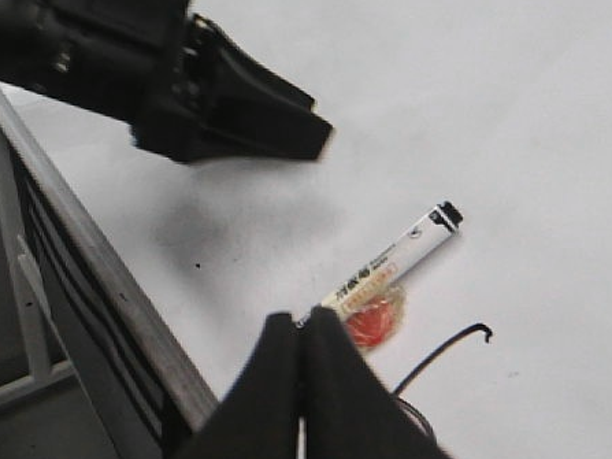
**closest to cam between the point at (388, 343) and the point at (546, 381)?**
the point at (546, 381)

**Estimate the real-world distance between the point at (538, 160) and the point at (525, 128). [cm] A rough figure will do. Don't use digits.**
two centimetres

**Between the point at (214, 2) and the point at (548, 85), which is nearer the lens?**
the point at (548, 85)

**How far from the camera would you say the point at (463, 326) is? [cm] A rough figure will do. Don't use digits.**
thirty-two centimetres

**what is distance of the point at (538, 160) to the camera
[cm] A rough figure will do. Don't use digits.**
thirty-two centimetres

